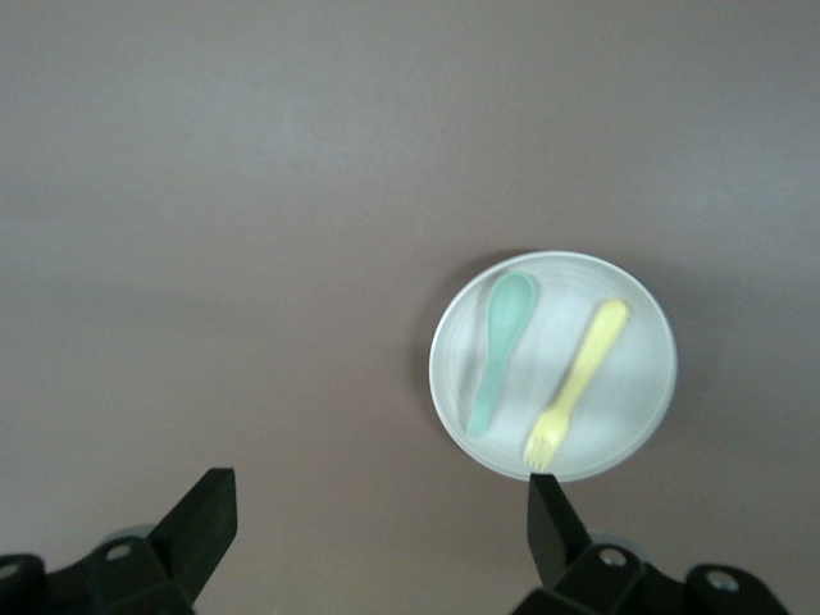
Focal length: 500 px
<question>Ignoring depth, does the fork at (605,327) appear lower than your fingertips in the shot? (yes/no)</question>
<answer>no</answer>
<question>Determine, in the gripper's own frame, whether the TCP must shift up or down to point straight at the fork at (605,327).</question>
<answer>up</answer>
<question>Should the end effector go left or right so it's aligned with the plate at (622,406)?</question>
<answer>right</answer>
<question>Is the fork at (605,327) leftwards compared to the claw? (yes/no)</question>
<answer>no</answer>
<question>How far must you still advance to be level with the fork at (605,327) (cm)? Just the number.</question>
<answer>25.0</answer>
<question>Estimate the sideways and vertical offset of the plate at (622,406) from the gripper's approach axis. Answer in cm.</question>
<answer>right 19.1 / down 4.3</answer>
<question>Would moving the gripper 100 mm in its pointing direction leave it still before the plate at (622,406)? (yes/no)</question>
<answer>yes</answer>
